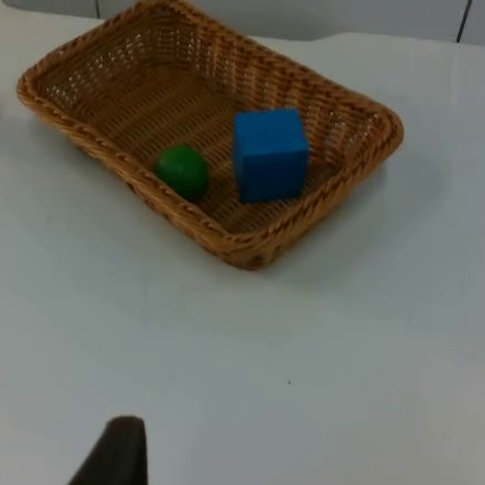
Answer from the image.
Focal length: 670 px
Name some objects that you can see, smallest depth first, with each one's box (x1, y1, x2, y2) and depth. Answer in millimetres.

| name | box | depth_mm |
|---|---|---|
| blue cube | [233, 109, 308, 203] | 499 |
| green ball | [154, 145, 208, 202] | 519 |
| brown wicker basket | [18, 0, 404, 269] | 655 |

